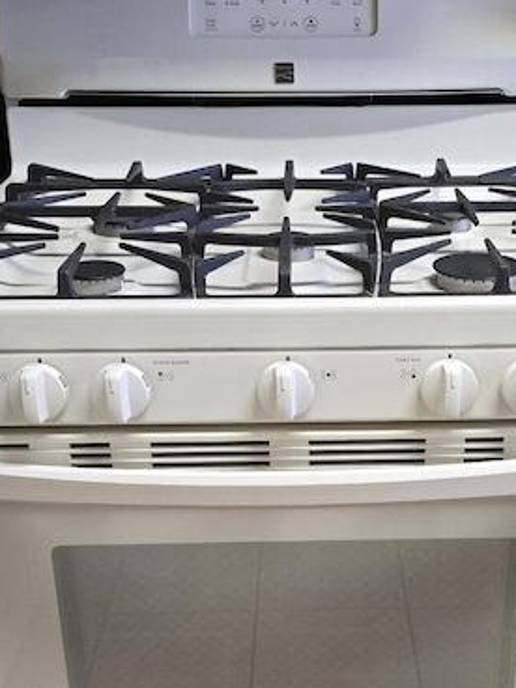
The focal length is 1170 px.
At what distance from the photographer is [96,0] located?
1.57 meters

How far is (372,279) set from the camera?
45.3 inches

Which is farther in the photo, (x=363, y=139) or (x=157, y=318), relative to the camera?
(x=363, y=139)

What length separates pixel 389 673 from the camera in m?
1.24

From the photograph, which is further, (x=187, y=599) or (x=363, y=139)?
(x=363, y=139)

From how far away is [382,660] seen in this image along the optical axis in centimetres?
123

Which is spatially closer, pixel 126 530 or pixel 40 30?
pixel 126 530

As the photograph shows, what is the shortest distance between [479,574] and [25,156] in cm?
83

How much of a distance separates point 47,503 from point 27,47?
0.68 meters

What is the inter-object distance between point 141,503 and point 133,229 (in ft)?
1.11

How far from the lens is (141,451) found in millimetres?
1153

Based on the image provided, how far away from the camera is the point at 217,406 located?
1.13 meters

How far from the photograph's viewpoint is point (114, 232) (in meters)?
1.32

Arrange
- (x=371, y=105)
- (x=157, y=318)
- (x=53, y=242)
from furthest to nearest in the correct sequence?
(x=371, y=105)
(x=53, y=242)
(x=157, y=318)

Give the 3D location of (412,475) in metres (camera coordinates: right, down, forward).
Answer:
(0.15, 0.13, 1.11)

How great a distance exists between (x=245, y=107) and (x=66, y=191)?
0.27 m

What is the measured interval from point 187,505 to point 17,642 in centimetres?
26

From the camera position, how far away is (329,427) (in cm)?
114

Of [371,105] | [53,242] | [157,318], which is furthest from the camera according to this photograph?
[371,105]

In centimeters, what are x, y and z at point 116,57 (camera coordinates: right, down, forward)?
(-18, -37, 157)

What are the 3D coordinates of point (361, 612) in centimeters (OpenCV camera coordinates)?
(11, 28, 121)

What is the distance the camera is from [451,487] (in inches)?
43.5

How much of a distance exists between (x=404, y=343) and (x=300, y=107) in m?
0.57
